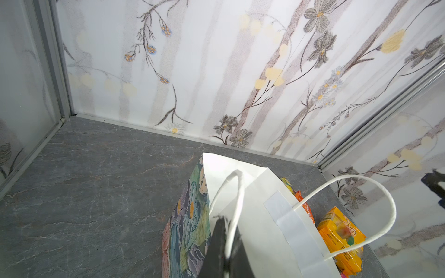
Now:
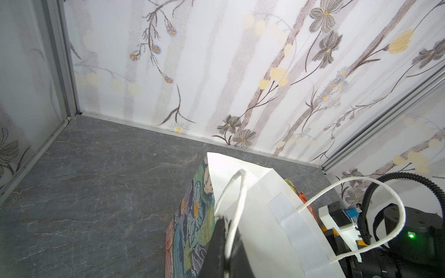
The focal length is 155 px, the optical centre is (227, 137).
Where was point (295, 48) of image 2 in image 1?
[290, 48]
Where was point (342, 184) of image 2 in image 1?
[338, 182]
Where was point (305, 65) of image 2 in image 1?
[300, 65]
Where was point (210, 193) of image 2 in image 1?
[205, 193]
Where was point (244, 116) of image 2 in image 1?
[241, 116]
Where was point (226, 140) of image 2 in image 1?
[223, 139]
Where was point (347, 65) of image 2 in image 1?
[341, 64]
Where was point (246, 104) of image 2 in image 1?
[243, 103]
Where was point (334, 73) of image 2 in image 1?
[328, 73]
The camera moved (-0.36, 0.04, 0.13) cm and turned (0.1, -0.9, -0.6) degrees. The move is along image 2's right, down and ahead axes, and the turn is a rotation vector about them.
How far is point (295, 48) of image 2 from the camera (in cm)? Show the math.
Same point in image 1: (290, 48)
Lens distortion: small, but non-square pixels can throw off triangulation
Depth ≈ 48.6 cm
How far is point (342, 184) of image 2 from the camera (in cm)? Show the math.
Same point in image 1: (338, 182)
Lens distortion: small
With the camera's turn undone = (338, 182) rotated by (-0.1, 0.9, 0.6) degrees = (341, 184)
Shift in x = 341 − 342 = -1 px, too small to triangulate
Depth ≈ 86.0 cm
